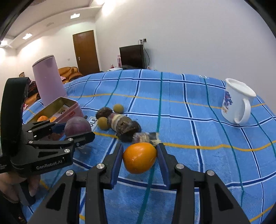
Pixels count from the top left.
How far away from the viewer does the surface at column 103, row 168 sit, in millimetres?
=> 74 mm.
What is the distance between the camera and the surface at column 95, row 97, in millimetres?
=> 346 mm.
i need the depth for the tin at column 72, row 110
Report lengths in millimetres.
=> 223 mm.
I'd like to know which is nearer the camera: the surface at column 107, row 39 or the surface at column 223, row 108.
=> The surface at column 223, row 108.
